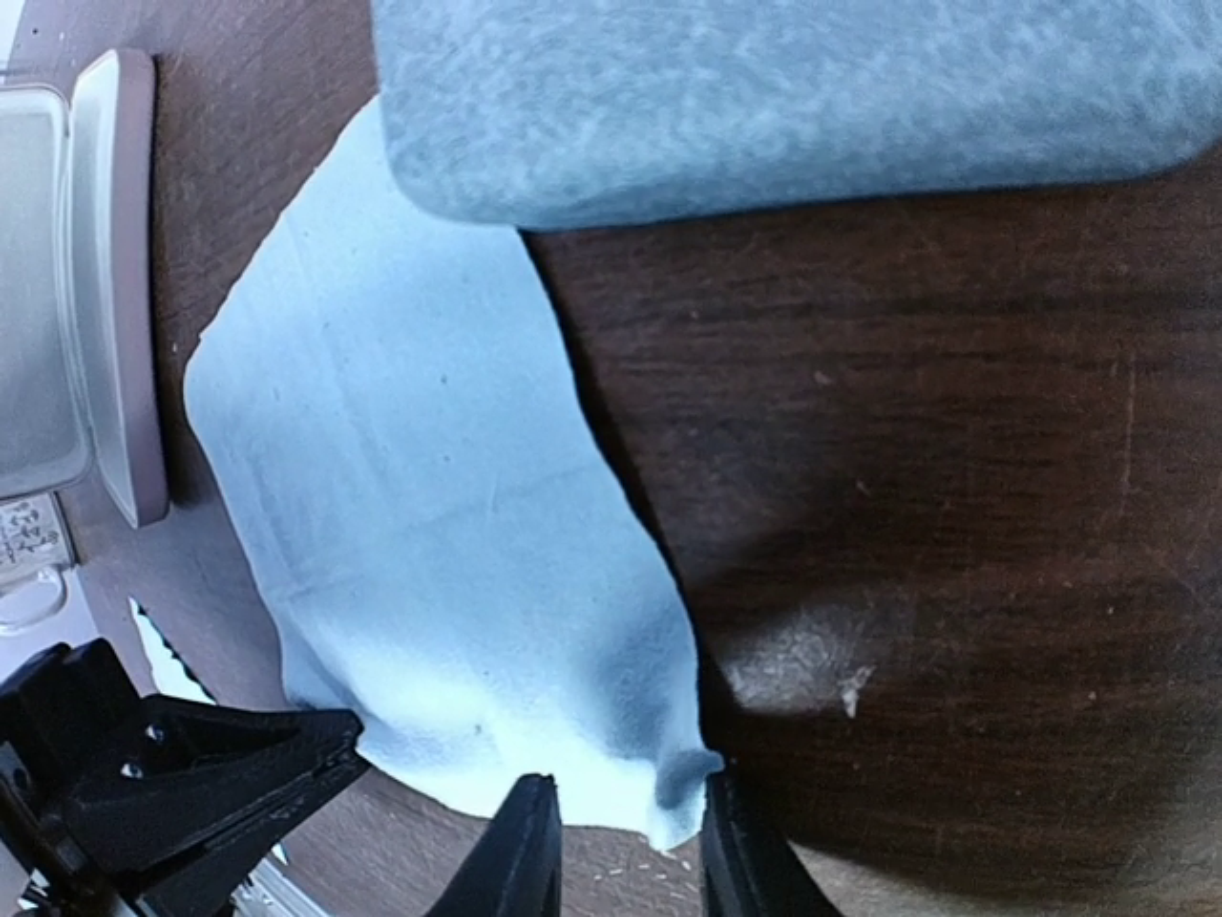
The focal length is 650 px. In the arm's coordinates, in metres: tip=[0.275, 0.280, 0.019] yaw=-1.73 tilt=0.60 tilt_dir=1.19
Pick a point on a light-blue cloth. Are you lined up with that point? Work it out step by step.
Light-blue cloth: pixel (468, 591)
Going straight down, the gripper lands at: (649, 781)
Error right in the image ≈ -0.036 m
Error up in the image ≈ 0.025 m
Image right, in the arm's axes = (cos(yaw), sin(yaw)) = (cos(-1.73), sin(-1.73)) = (-0.159, -0.987)
Image up, in the arm's axes = (-sin(yaw), cos(yaw)) = (0.987, -0.159)
Move = error right · image right + error up · image up = -0.036 · (-0.159, -0.987) + 0.025 · (0.987, -0.159) = (0.030, 0.032) m
New position = tip + move = (0.275, 0.280) + (0.030, 0.032) = (0.305, 0.312) m
Length of the move = √(0.030² + 0.032²) = 0.044 m
Lined up (within 0.02 m)? 0.044 ≥ 0.02, so no
